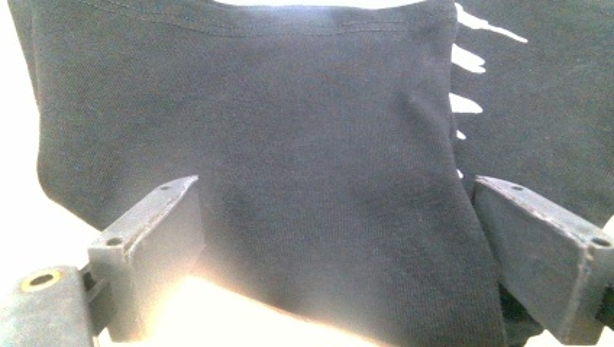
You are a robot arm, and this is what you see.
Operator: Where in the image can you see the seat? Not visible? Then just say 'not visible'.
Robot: not visible
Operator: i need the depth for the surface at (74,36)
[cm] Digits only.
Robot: 12.8
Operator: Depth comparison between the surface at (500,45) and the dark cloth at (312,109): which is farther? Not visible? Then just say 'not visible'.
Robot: surface at (500,45)
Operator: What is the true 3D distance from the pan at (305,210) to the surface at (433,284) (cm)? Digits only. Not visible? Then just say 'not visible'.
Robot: not visible
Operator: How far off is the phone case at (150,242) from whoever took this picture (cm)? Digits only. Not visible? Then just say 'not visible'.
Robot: not visible
